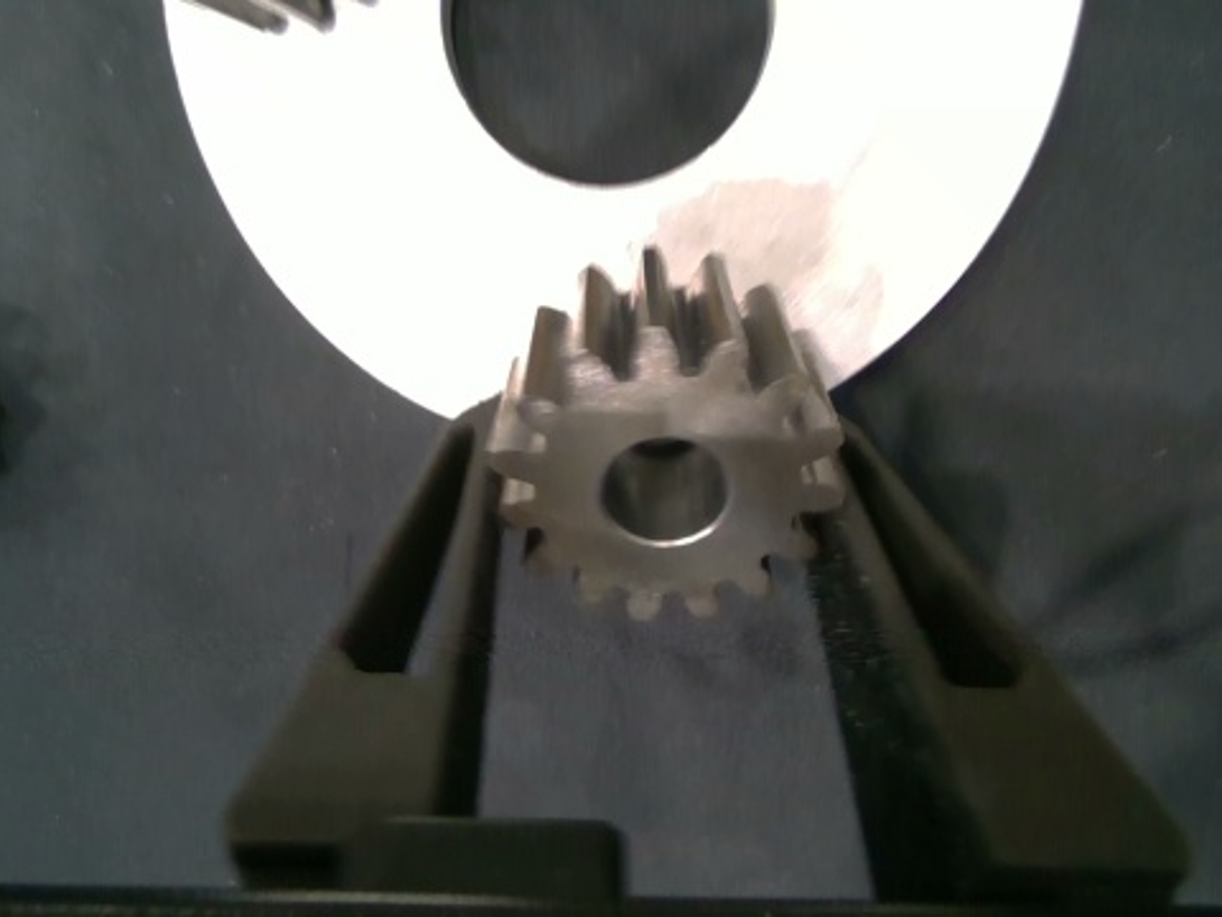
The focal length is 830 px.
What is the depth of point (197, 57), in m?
0.131
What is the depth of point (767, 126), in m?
0.131
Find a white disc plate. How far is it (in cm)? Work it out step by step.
Position in the image: (324, 258)
Opposite edges: (227, 208), (1006, 208)
Apparent span = 1006 - 227 = 779 px
Physical span ~ 12.8 cm
Distance = focal length * physical span / apparent span = 830 * 12.8 / 779 = 13.6 cm
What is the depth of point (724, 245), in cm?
13.7
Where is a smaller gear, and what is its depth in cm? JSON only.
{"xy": [655, 485], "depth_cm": 11.0}
